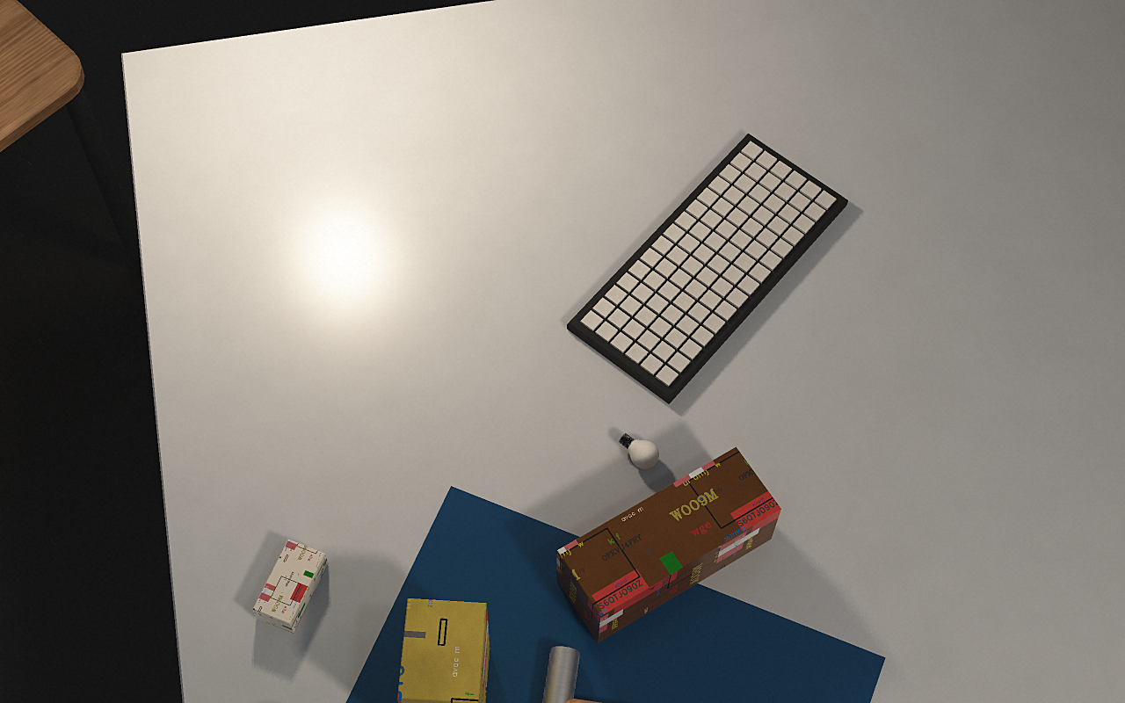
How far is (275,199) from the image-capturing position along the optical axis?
180.5 centimetres

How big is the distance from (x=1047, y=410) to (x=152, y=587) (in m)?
1.210

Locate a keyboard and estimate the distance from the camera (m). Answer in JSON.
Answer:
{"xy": [707, 267], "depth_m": 1.756}

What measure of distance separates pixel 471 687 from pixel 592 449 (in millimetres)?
320

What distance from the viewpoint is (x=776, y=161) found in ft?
5.972

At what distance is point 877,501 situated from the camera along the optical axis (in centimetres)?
165.9

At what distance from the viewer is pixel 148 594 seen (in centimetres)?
230.1

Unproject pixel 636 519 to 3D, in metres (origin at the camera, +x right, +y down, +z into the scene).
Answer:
(0.067, 0.152, 1.564)

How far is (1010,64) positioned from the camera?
1900mm

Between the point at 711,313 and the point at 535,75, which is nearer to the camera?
the point at 711,313

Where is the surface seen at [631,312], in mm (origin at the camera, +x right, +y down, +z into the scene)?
(69, -39, 1731)

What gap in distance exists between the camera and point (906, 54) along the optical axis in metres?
1.905

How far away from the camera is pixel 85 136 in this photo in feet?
7.291

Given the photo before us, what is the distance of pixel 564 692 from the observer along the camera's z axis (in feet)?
5.058

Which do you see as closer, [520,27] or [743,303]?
[743,303]

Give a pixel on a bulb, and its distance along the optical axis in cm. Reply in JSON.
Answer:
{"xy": [641, 452], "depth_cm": 165.0}

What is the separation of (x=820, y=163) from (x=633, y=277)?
25.3 cm

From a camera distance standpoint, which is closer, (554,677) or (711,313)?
(554,677)

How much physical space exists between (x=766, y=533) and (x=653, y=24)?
0.619 m
